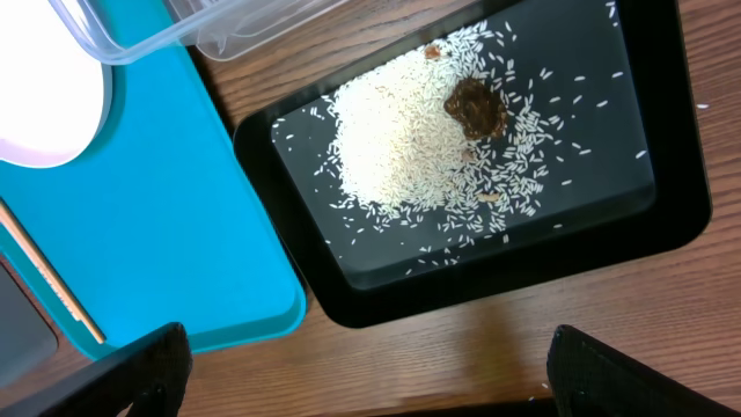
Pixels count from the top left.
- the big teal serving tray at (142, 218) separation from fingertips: 13.1 inches.
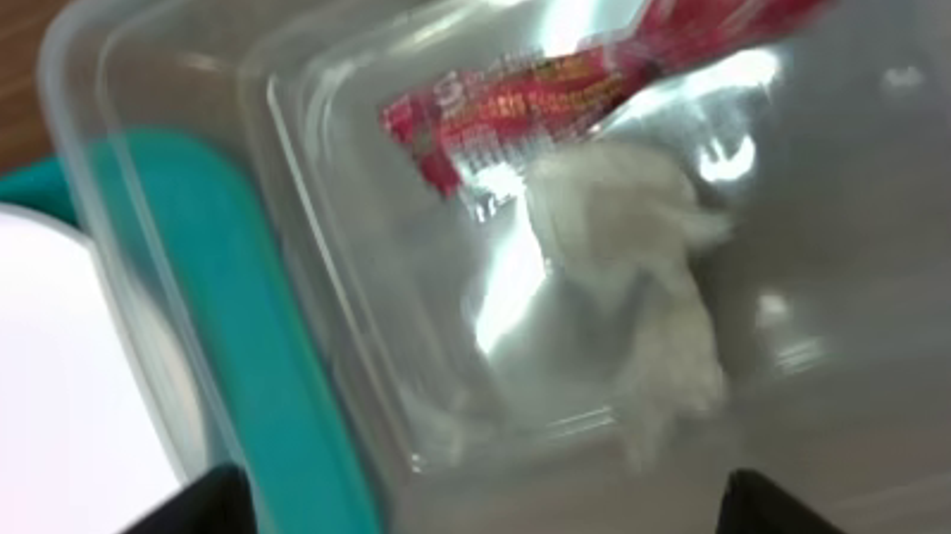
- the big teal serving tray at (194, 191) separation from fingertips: 6.9 inches.
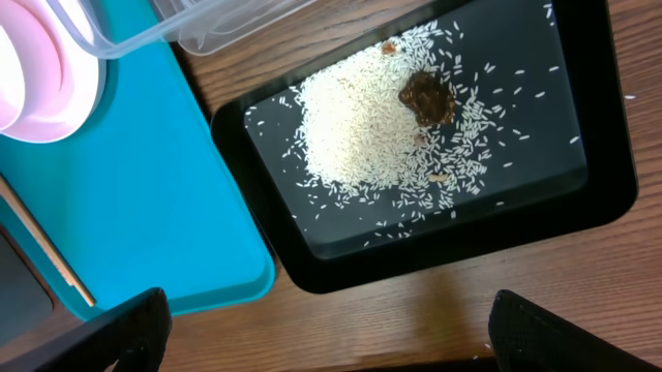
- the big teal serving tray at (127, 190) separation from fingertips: 13.1 inches.
